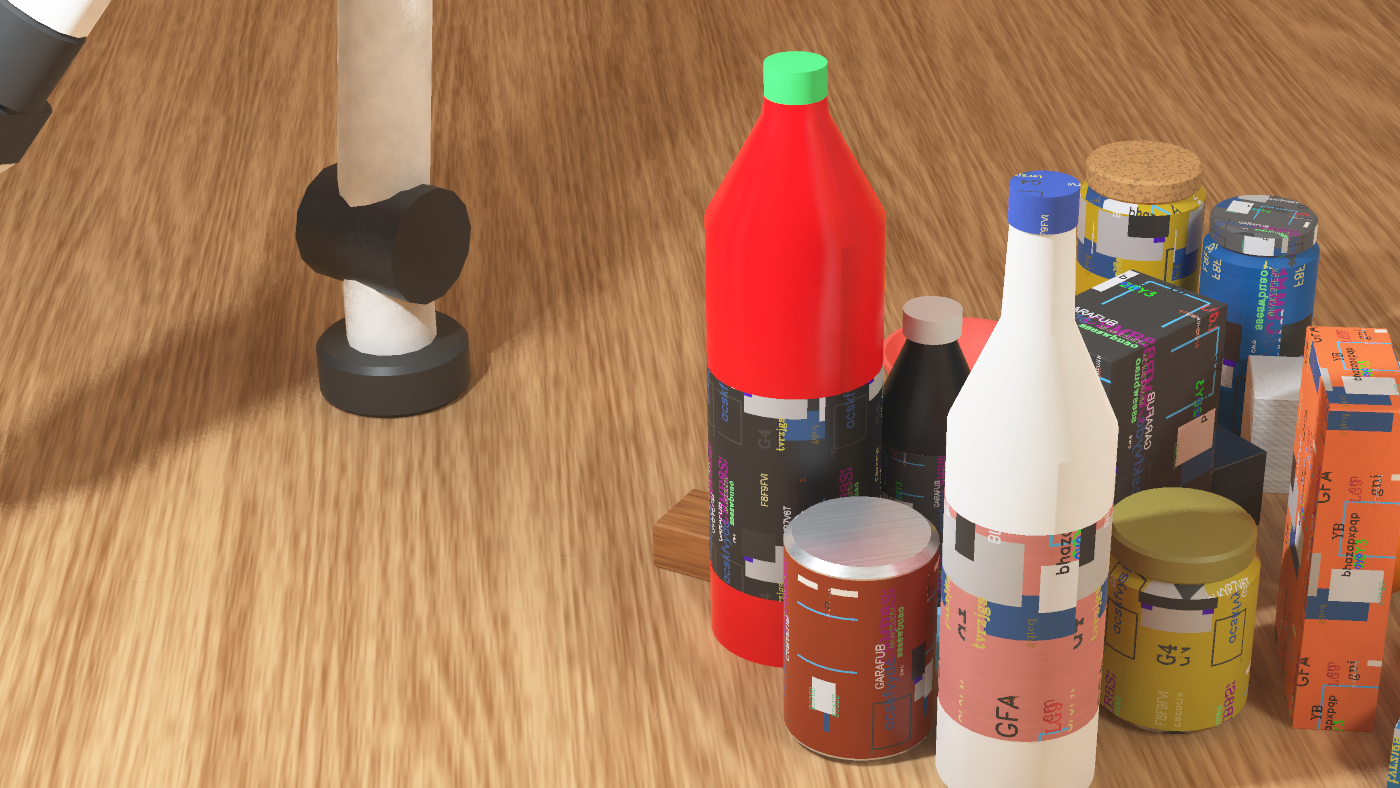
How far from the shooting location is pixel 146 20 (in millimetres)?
2201

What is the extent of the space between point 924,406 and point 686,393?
322 millimetres

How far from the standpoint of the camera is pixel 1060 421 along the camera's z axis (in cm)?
107.0

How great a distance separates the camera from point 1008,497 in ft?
3.547

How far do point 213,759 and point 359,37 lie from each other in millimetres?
453

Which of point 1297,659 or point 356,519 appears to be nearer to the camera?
point 1297,659

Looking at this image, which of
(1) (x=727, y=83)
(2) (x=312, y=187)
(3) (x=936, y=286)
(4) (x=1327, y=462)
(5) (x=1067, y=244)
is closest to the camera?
(5) (x=1067, y=244)

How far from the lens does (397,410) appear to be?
1.511 metres

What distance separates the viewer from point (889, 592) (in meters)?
1.146

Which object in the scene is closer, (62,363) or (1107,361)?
(1107,361)

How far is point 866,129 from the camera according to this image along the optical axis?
1.937m

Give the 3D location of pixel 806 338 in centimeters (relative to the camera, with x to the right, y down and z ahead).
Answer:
(5.1, -2.6, 118.0)

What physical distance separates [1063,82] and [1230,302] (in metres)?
0.621

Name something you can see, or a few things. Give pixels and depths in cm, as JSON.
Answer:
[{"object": "can", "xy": [859, 628], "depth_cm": 115.3}, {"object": "box", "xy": [1340, 529], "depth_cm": 115.8}]

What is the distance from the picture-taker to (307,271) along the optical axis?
171.4cm

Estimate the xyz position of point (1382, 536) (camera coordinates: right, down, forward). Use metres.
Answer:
(0.319, 0.067, 1.158)

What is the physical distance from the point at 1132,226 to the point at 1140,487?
0.816ft

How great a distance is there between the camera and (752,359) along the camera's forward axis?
1.192 m
